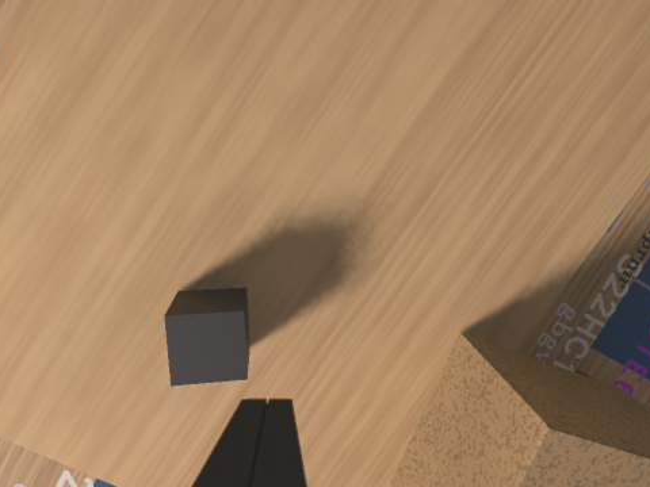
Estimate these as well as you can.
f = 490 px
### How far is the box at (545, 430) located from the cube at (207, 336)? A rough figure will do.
Between the box at (545, 430) and the cube at (207, 336), the distance is 13 centimetres.

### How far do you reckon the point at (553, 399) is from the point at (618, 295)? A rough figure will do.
The point at (553, 399) and the point at (618, 295) sit about 9 centimetres from each other.

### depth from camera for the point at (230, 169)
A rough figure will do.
From the viewpoint of this photo, the point at (230, 169) is 21 centimetres away.

